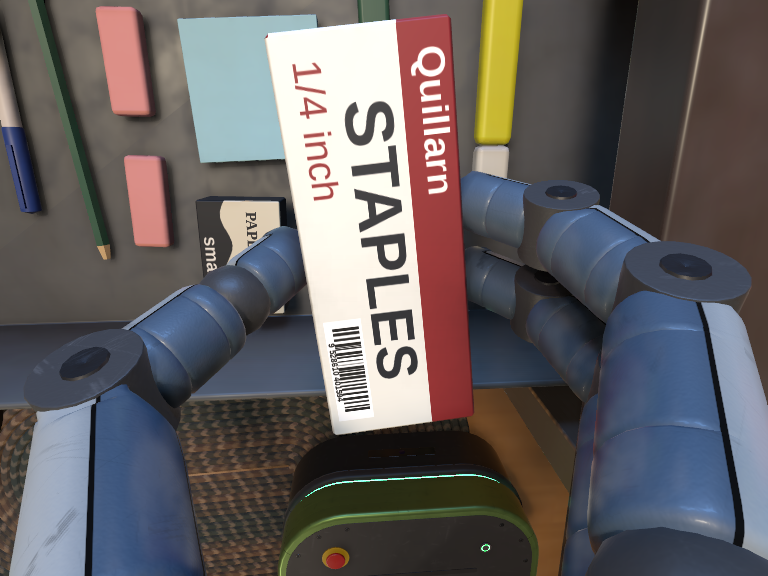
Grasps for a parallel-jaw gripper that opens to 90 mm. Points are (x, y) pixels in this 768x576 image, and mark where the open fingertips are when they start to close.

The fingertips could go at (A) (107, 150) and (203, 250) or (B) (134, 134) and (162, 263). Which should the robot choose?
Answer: B

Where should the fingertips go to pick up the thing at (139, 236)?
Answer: [[117, 200], [189, 201]]

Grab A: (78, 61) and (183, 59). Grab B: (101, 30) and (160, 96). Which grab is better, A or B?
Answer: A

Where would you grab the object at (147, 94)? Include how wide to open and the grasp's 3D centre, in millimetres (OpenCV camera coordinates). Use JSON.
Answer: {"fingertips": [[92, 63], [170, 64]], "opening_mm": 43, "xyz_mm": [-144, -128, 248]}

